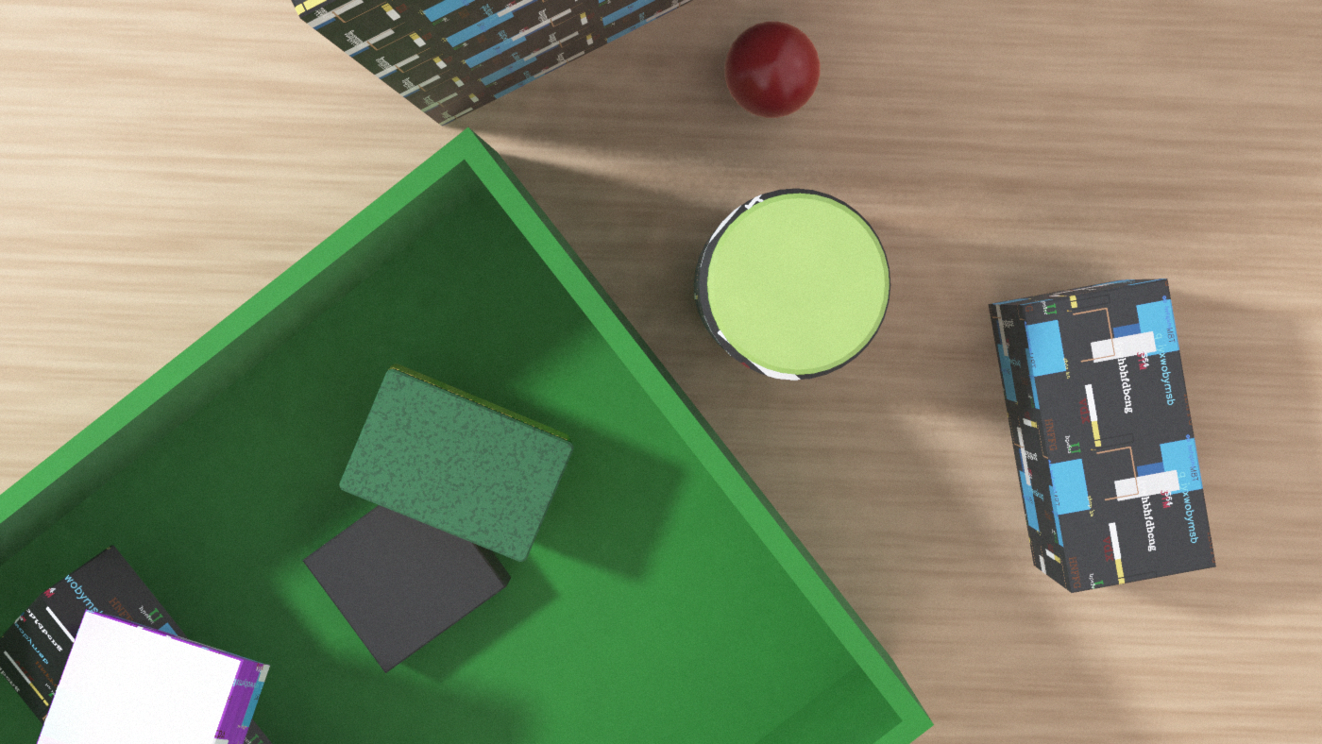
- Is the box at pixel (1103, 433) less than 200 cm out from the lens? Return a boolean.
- True
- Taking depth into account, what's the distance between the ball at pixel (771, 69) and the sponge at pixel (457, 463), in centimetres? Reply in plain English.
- Roughly 21.9 cm in a straight line.
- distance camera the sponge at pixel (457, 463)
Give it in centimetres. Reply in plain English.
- It's about 72.5 cm away.
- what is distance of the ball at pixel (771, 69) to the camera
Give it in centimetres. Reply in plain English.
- Roughly 73.8 cm from the viewpoint.
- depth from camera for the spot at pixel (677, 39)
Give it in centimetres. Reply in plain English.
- Its depth is about 78.0 cm.
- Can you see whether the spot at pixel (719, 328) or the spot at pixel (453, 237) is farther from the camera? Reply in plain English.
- Farther: the spot at pixel (453, 237)
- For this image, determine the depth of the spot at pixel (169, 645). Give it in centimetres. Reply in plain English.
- Approximately 67.4 cm.
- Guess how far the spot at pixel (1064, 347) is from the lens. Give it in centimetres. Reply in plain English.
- Roughly 71.2 cm.
